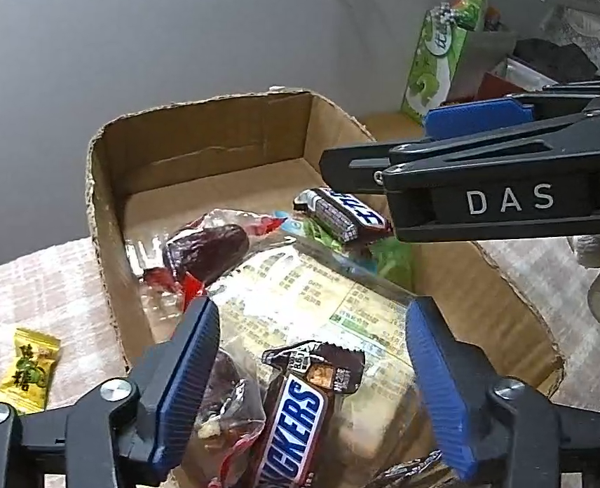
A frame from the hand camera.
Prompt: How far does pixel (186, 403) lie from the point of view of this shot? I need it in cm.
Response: approximately 8.9 cm

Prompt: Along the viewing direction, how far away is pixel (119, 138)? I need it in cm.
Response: approximately 25.6 cm

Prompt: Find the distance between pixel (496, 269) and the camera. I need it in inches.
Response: approximately 7.9 in

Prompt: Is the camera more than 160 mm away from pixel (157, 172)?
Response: yes

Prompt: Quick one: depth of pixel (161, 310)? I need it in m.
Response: approximately 0.231 m

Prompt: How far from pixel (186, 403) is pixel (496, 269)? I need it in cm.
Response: approximately 16.7 cm

